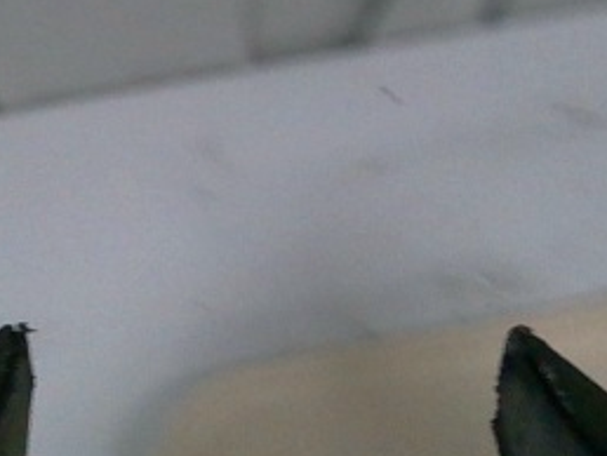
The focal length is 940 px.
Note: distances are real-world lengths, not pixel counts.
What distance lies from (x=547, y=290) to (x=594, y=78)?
112mm

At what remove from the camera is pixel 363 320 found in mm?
342

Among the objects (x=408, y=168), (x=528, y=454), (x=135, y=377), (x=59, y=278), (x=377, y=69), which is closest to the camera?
(x=528, y=454)

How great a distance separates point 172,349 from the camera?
0.333m

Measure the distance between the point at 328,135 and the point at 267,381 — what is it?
11.7 centimetres

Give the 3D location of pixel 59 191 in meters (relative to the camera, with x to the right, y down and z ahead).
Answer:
(-0.099, -0.015, 0.375)

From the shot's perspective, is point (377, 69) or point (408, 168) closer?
point (408, 168)

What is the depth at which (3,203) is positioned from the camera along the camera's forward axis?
371mm

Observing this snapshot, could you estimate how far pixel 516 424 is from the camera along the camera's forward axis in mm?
101

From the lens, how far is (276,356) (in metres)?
0.331

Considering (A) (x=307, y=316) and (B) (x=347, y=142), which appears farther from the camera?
(B) (x=347, y=142)

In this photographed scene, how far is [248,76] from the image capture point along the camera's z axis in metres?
0.387

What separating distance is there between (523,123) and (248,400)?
16.9cm

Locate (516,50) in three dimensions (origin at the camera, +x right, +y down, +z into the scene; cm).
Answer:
(9.1, -7.8, 41.9)

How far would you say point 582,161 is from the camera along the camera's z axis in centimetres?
39.1

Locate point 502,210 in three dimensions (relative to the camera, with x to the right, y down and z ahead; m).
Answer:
(0.074, -0.008, 0.376)

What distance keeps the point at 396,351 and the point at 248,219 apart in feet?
0.257

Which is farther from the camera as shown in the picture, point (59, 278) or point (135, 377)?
point (59, 278)

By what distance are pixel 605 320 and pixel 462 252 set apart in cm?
5.3

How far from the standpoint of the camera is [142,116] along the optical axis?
1.299 feet

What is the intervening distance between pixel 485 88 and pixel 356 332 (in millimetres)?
133

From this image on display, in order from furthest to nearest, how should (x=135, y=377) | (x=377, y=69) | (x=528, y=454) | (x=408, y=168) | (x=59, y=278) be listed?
(x=377, y=69)
(x=408, y=168)
(x=59, y=278)
(x=135, y=377)
(x=528, y=454)

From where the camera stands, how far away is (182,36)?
331 mm
